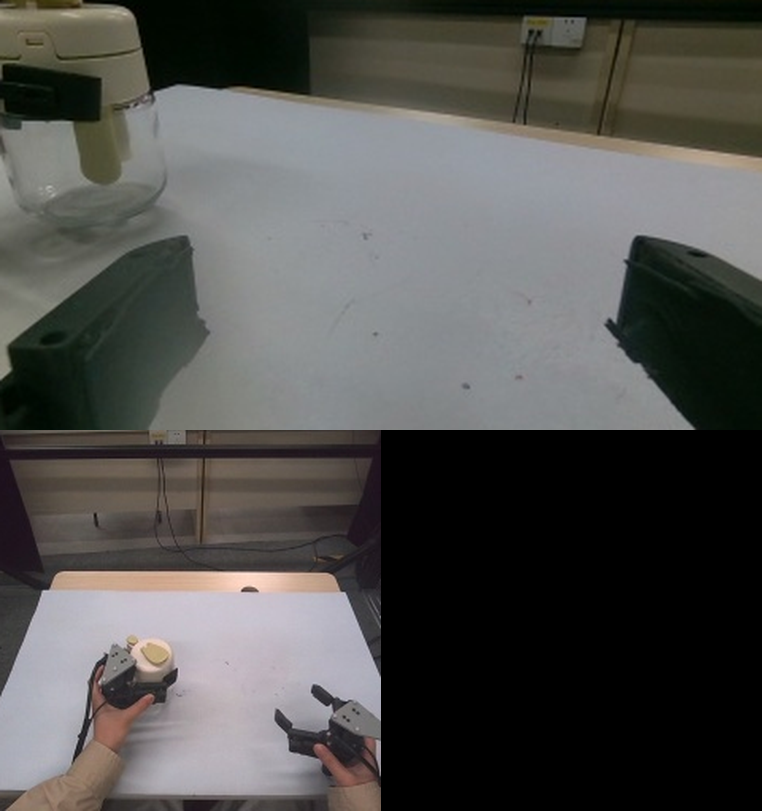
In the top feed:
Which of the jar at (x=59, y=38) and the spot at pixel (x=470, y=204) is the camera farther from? The spot at pixel (x=470, y=204).
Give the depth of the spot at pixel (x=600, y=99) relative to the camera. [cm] About 139.7 cm.
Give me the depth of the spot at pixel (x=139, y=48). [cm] About 26.5 cm.
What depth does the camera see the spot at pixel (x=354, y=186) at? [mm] About 351 mm.
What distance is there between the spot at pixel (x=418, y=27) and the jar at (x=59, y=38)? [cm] About 146.0 cm.
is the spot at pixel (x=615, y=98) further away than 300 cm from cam No.
